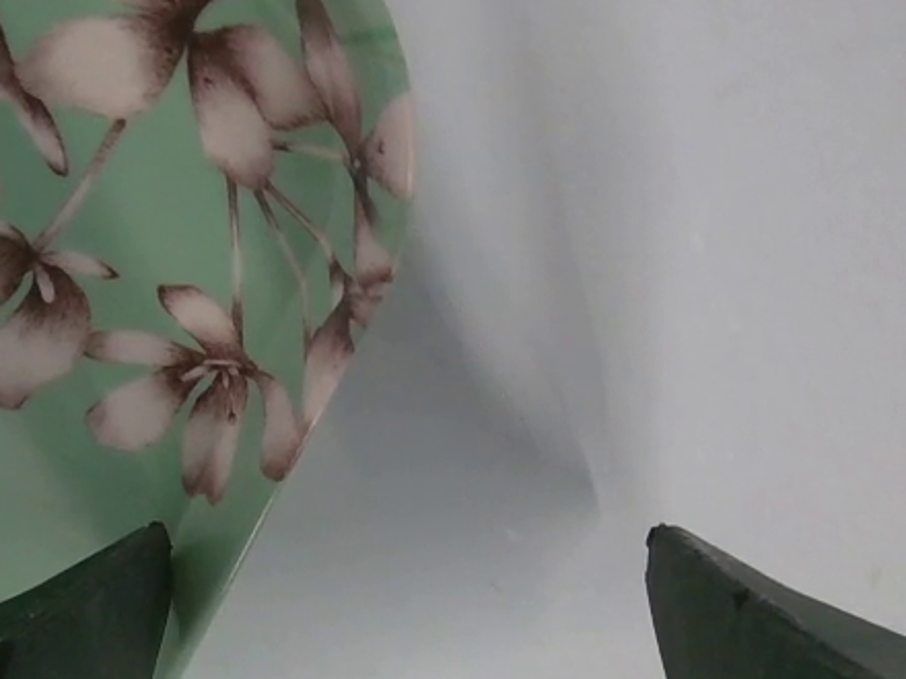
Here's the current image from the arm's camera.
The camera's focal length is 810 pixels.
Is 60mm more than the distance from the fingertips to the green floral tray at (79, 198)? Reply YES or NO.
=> NO
